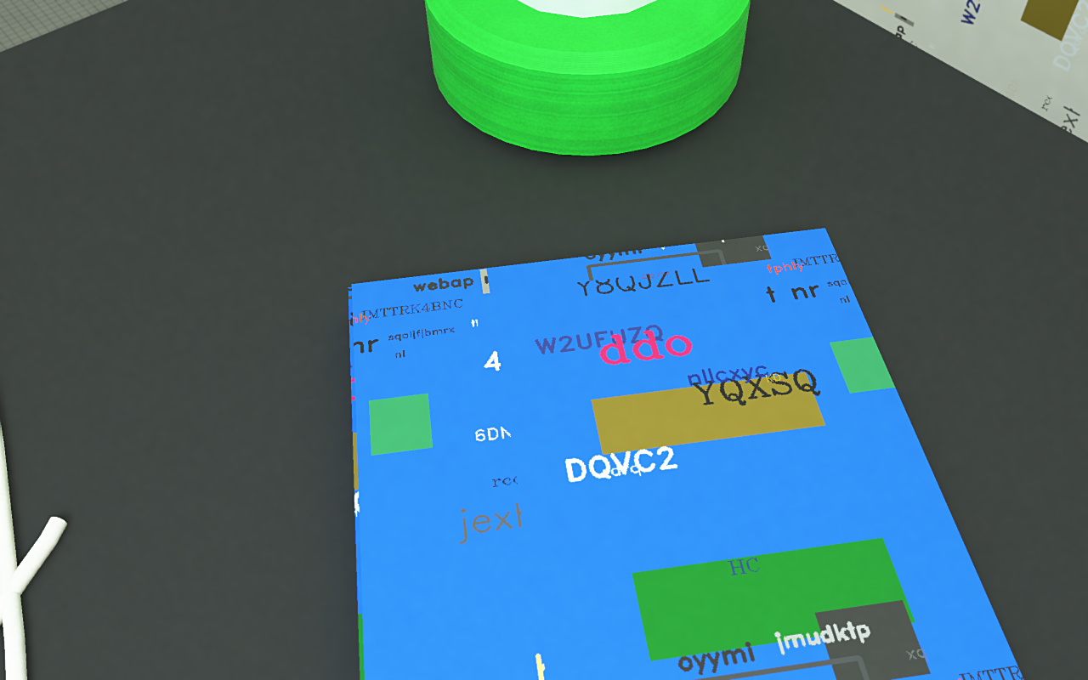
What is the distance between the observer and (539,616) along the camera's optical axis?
198mm

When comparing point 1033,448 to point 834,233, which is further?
point 834,233

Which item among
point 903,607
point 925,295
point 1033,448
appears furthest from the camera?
point 925,295

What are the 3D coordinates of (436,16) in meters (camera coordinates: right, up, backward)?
(-0.029, 0.088, -0.286)

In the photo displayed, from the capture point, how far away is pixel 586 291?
0.249 meters

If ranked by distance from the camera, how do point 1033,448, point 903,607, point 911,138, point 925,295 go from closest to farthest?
point 903,607
point 1033,448
point 925,295
point 911,138

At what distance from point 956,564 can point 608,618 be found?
0.068 meters

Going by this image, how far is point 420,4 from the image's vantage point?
345 millimetres

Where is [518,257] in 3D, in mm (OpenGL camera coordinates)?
(-6, 21, -272)

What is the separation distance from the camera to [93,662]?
205mm

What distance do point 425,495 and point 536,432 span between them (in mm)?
27

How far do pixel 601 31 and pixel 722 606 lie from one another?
0.501 feet

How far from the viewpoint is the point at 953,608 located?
197 mm

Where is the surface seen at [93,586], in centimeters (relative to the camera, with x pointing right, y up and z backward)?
(-9.3, -5.1, -21.6)

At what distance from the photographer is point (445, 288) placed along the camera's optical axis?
25.1 centimetres

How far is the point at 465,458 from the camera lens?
8.67 inches

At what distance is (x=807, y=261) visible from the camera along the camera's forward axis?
0.254 metres

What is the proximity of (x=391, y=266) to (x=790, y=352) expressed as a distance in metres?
0.103

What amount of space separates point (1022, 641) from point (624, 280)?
0.114 m

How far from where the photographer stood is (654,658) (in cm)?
19.2

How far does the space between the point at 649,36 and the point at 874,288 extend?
0.086 metres

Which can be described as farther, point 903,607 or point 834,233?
point 834,233
